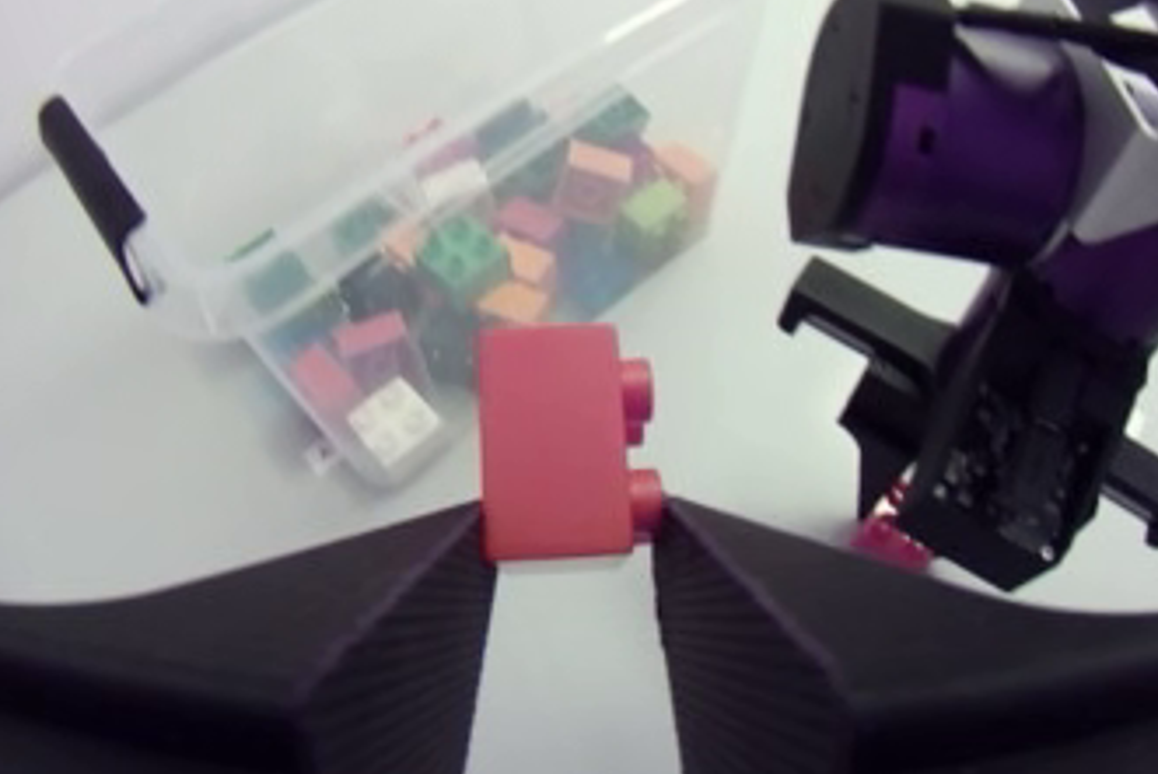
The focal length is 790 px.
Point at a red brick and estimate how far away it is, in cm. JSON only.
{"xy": [565, 446], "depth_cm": 10.7}
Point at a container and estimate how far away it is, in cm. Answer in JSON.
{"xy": [155, 82], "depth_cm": 29.9}
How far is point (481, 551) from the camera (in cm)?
9.7
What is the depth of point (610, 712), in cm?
27.4
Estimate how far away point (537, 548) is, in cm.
10.1
